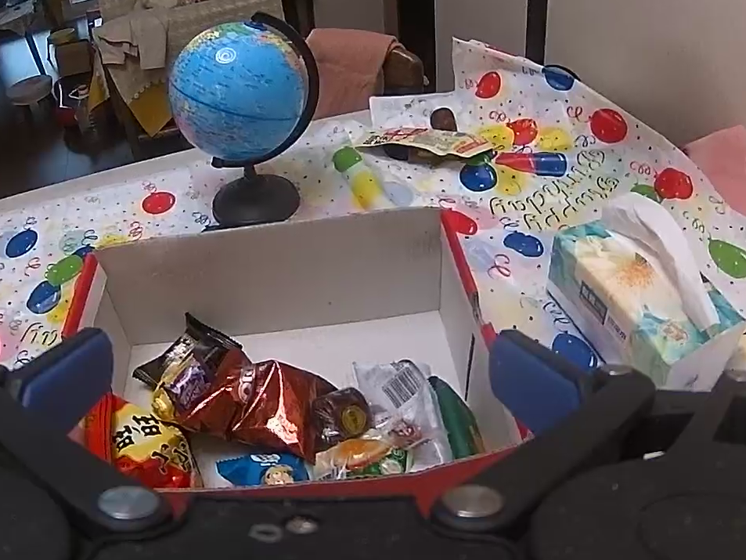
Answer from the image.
Comparing how far the blue globe and the dark snack at (340,416) are from the camera, the farther is the blue globe.
The width across the blue globe works out to 13 cm.
The distance separating the dark snack at (340,416) and the globe stand at (253,200) is roughly 32 cm.
